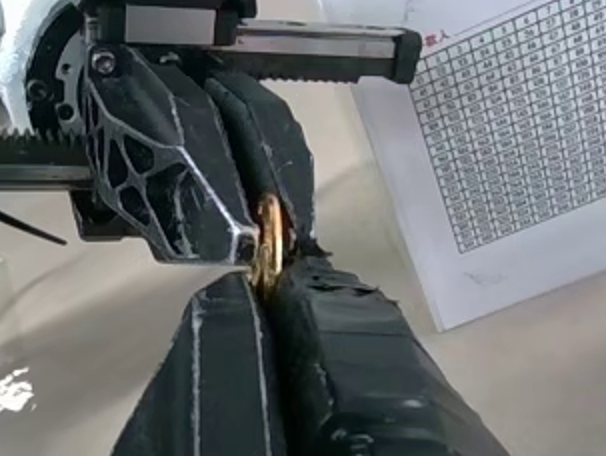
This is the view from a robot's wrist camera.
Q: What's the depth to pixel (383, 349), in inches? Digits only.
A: 2.9
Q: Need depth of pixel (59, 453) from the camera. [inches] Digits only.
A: 12.1
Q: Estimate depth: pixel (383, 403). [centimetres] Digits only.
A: 6.6
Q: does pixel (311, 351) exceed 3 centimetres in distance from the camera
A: yes
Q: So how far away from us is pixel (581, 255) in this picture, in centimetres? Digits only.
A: 28.5
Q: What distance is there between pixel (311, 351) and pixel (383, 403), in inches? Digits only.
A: 0.4
